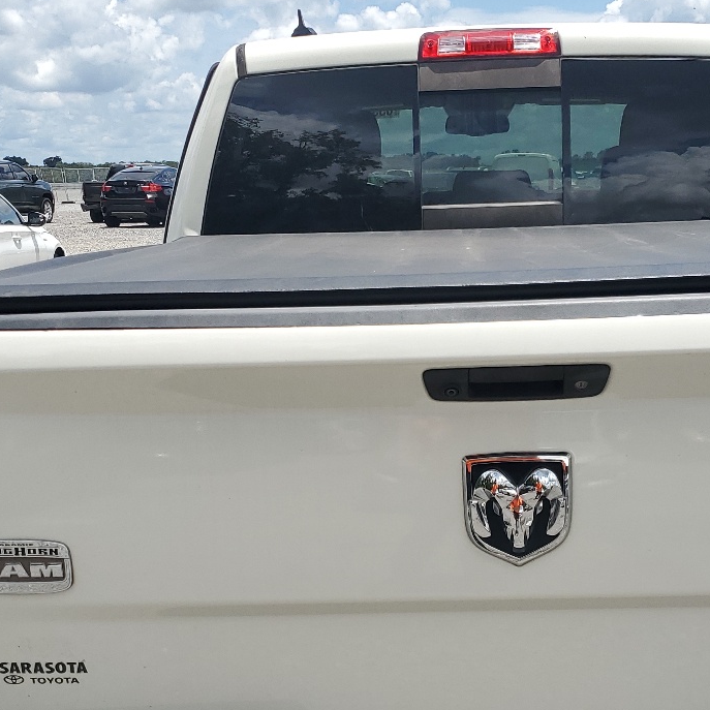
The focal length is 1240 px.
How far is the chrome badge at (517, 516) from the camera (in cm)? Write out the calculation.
Edge pixels: (516, 454), (516, 565)
True size ≈ 15.4 cm
Size in the image = 565 − 454 = 111 px
Depth = focal length × true size ÷ size in the image = 1240 × 15.4 ÷ 111 = 172.0 cm
